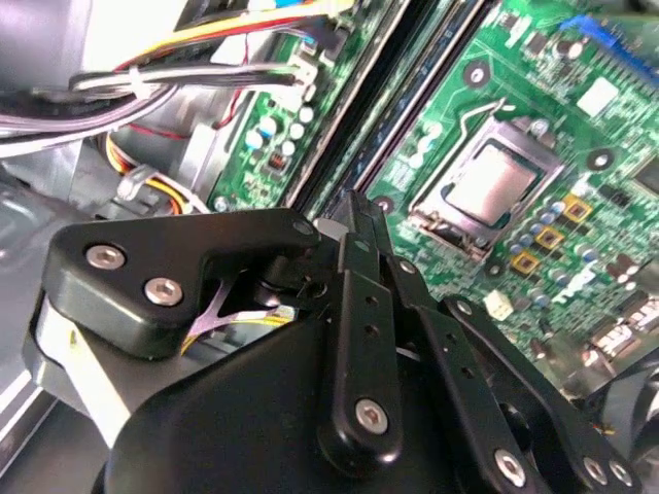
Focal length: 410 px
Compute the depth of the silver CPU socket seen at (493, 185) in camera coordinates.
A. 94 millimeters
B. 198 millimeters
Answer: B
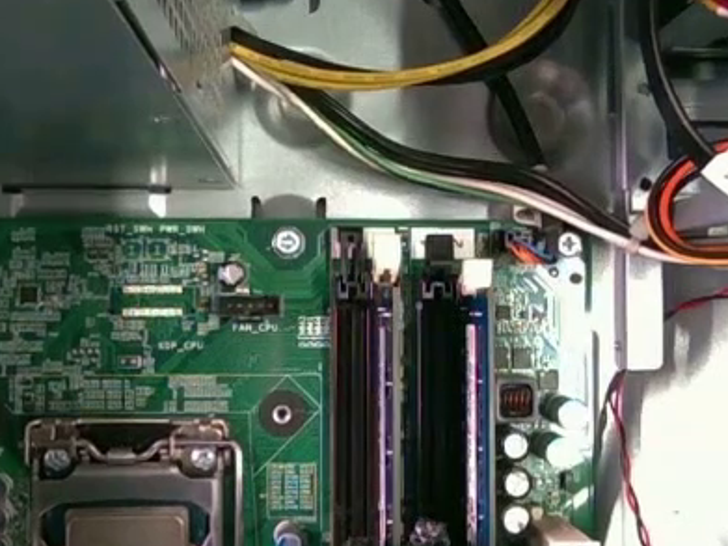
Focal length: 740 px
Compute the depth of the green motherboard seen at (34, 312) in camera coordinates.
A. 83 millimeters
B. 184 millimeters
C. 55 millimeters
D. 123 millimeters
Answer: B
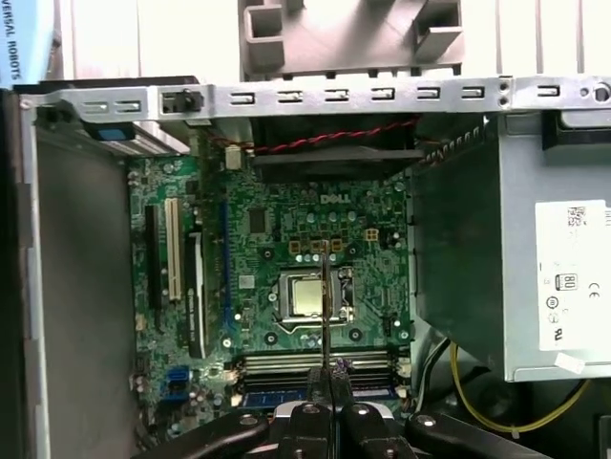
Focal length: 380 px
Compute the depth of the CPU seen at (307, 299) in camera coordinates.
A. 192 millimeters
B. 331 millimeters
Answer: B
